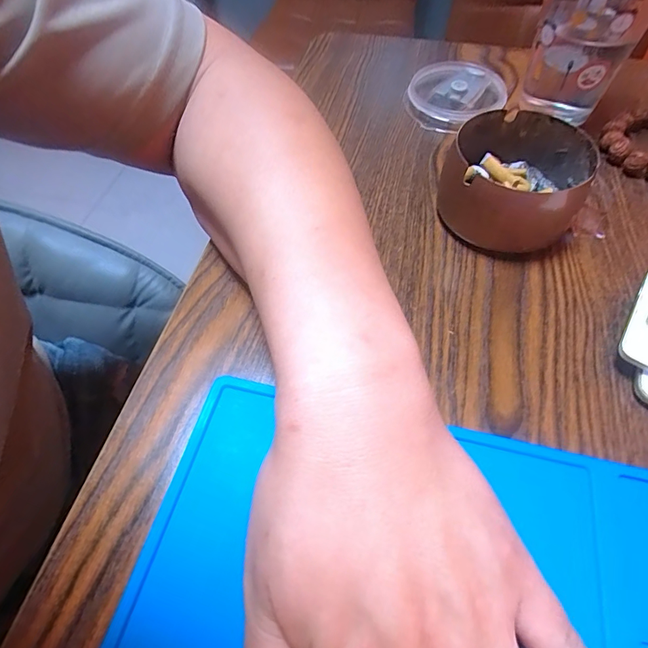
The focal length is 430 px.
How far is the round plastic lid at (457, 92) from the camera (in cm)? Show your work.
Opposite edges: (406, 97), (507, 97)
True size: about 8.7 cm
Size in the image = 507 - 406 = 101 px
Distance = focal length * true size / size in the image = 430 * 8.7 / 101 = 37.0 cm
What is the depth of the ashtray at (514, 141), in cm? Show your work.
Opposite edges: (439, 178), (594, 178)
True size: about 10.1 cm
Size in the image = 594 - 439 = 155 px
Distance = focal length * true size / size in the image = 430 * 10.1 / 155 = 28.0 cm
